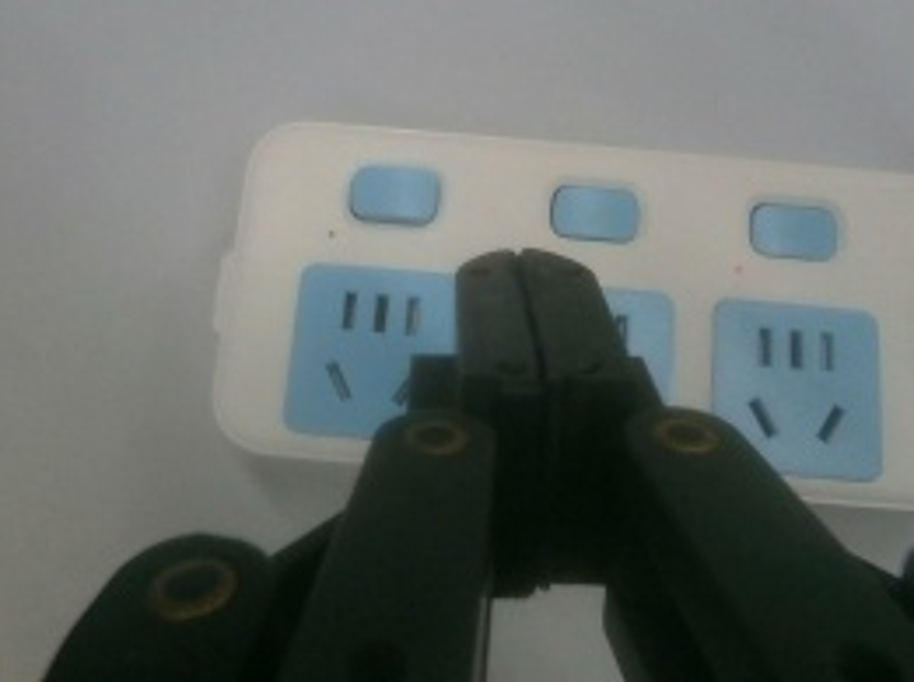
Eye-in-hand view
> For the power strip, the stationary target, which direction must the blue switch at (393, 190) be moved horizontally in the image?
right
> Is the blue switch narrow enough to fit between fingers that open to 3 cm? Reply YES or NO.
YES
